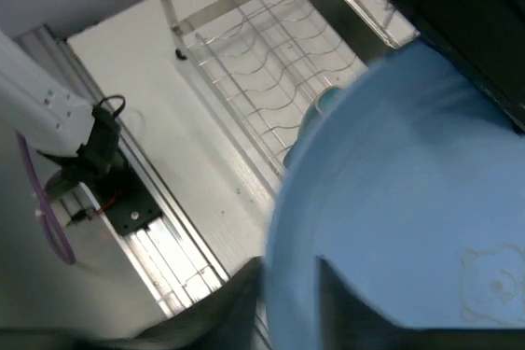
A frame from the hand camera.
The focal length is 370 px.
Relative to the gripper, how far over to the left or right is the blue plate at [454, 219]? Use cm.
7.3 centimeters to the right, more or less.
